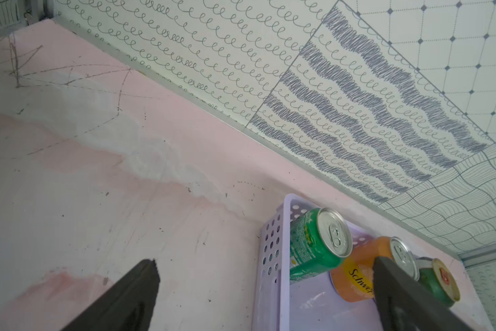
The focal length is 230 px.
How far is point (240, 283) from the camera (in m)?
0.29
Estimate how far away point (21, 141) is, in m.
0.24
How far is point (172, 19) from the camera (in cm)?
36.6
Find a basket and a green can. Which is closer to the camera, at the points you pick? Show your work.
Basket: pixel (271, 253), depth ≈ 28.9 cm
Green can: pixel (316, 247), depth ≈ 24.8 cm
Comparison: 24.8 < 28.9
Answer: green can
